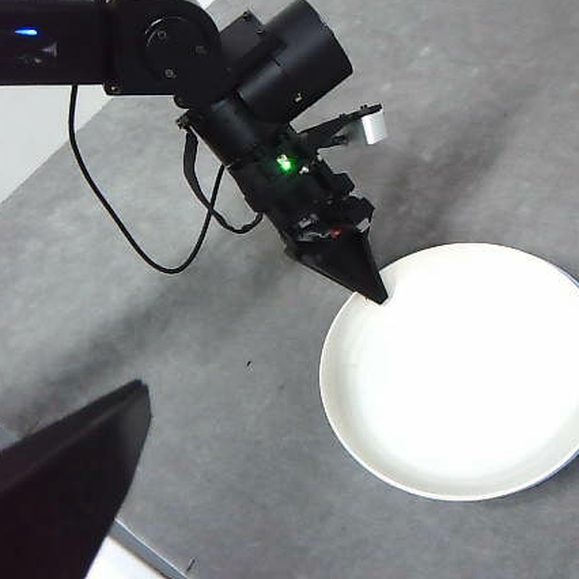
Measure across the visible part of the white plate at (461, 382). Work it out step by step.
Actual span ≈ 19.7 cm
Edges: (429, 496), (499, 246)
Span in pixels = √((499 − 429)² + (496 − 246)²) = 260 px
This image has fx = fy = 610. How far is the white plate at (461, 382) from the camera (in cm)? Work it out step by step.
Depth = focal length × actual span / span in pixels = 610 × 19.7 / 260 = 46.2 cm
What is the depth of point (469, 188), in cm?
57.3
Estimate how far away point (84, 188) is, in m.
0.75
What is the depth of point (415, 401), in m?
0.45
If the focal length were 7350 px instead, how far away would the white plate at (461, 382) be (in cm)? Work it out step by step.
Depth = focal length × actual span / span in pixels = 7350 × 19.7 / 260 = 556.9 cm
